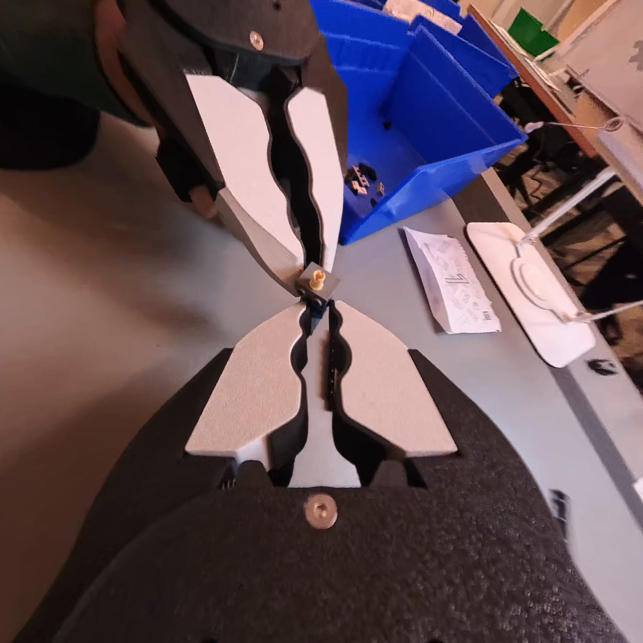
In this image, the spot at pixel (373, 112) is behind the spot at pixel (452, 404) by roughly 0.349 m.
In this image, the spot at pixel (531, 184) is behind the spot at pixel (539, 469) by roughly 2.260 m.
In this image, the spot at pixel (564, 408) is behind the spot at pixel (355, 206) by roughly 0.084 m.
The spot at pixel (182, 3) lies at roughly 0.094 m from the camera.
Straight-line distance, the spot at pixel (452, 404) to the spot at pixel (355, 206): 0.195 m.
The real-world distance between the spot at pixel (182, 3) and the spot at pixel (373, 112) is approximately 0.416 m.
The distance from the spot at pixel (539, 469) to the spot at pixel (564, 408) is 0.099 m.
